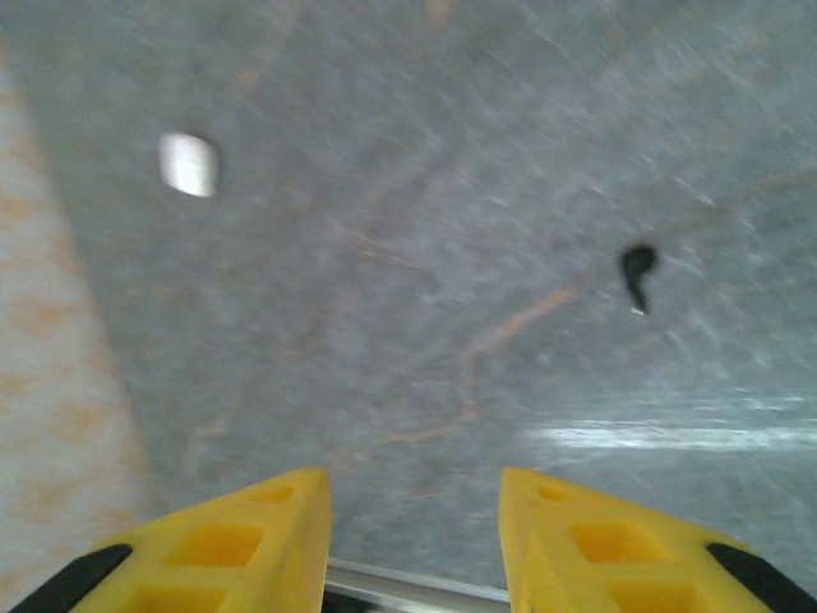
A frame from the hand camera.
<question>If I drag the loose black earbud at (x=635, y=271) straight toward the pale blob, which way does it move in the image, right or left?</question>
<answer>left</answer>
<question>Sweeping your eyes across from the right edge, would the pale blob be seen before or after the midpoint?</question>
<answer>after</answer>
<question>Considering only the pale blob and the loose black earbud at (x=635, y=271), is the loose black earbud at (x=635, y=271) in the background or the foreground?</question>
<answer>the foreground</answer>
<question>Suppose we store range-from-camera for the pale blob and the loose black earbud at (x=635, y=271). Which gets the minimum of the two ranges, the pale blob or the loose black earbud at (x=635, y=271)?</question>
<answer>the loose black earbud</answer>
